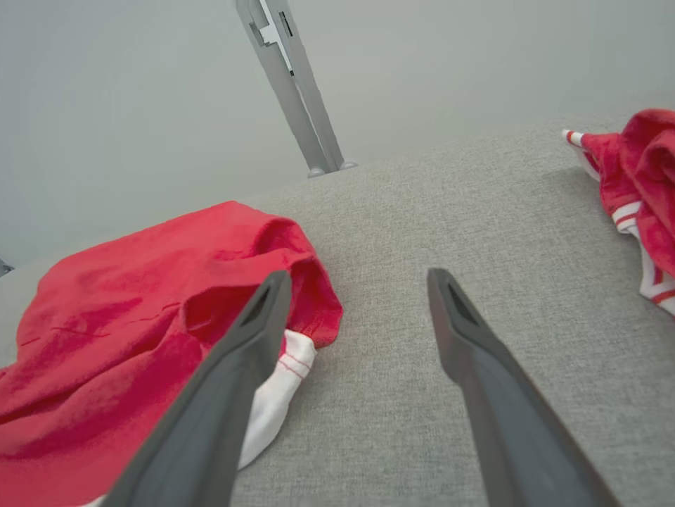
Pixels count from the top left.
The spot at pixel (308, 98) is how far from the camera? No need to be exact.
Approx. 62 cm

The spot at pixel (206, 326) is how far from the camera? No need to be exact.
Approx. 16 cm

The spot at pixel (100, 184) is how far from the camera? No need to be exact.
Approx. 80 cm

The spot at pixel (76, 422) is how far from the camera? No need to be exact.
Approx. 19 cm

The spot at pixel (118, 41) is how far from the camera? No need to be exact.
Approx. 59 cm

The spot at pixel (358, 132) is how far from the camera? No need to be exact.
Approx. 64 cm

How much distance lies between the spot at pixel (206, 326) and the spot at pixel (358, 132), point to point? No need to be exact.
Approx. 55 cm

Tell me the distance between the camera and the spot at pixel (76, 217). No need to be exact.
Approx. 88 cm

